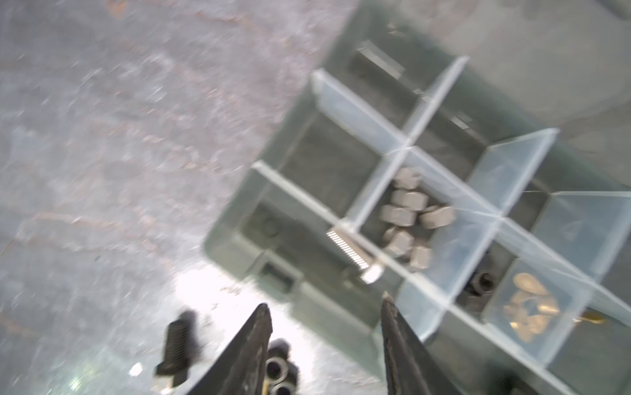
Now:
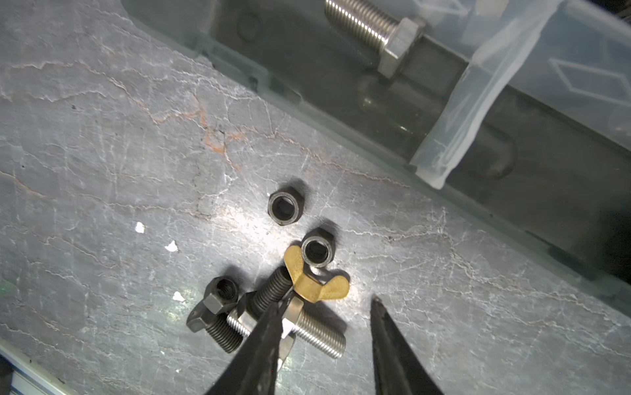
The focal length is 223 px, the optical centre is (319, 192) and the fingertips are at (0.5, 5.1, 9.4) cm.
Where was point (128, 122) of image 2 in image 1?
[150, 277]
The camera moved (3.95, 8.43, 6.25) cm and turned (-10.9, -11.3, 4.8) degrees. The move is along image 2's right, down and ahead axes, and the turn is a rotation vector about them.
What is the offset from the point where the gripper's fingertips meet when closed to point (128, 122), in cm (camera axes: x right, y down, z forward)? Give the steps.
Match in image 1: (150, 277)
Lens distortion: small, but non-square pixels can throw off triangulation
Depth by eye ≈ 15.9 cm
Right of the camera ≈ -13.7 cm
Down from the camera ≈ -4.6 cm
From the fingertips = (right, down, depth) - fingertips = (-13.7, -4.6, 15.9) - (0.5, 5.1, 9.4) = (-14.2, -9.7, 6.5) cm
Would closing now pinch that exact spot? no
